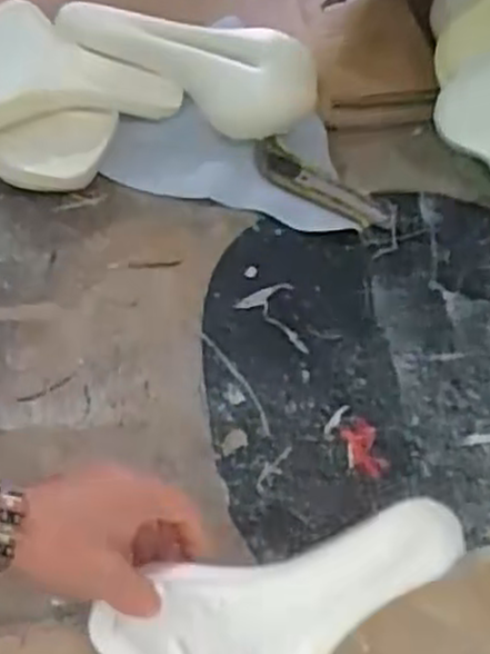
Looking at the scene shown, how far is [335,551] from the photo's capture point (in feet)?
1.729

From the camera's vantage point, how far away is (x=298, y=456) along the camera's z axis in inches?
28.31

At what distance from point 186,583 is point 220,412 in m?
0.215

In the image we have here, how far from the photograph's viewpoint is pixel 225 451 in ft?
2.307

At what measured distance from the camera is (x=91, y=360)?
2.432 ft

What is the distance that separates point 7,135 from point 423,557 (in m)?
0.540

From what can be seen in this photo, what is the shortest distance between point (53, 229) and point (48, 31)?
20.8cm

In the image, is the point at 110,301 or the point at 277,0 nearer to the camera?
the point at 110,301

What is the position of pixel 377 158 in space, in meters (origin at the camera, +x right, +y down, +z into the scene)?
(0.141, -0.182, 0.945)

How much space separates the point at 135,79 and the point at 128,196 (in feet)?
0.426

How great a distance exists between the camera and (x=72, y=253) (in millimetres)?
807

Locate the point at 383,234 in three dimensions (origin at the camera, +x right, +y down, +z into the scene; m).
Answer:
(0.131, -0.089, 0.838)

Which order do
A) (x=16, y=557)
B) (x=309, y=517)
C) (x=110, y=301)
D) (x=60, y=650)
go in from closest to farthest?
(x=16, y=557) → (x=60, y=650) → (x=309, y=517) → (x=110, y=301)

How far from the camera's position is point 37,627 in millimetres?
628

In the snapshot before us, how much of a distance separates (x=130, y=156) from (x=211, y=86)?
111 mm

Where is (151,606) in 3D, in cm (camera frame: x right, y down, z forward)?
(-6.0, 17.7, 54.5)

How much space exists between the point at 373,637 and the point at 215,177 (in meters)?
0.439

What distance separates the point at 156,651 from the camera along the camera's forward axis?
56.0 cm

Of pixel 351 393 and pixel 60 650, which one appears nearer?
pixel 60 650

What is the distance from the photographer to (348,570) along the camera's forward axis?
525mm

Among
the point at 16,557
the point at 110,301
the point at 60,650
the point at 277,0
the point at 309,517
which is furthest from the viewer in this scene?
the point at 277,0

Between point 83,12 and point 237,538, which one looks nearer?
point 237,538

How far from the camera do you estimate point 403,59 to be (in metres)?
0.896
